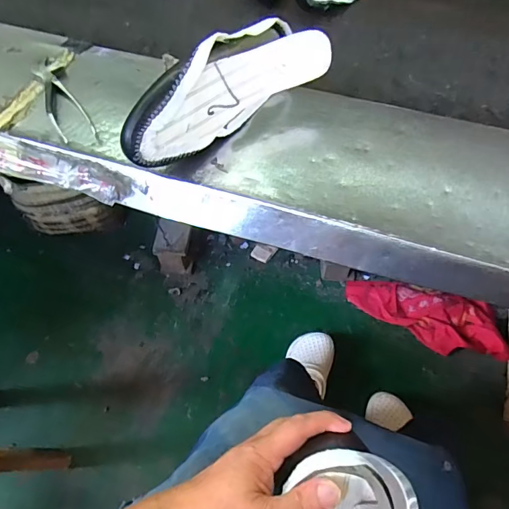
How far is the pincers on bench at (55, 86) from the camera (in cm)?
60.0
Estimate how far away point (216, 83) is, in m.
0.473
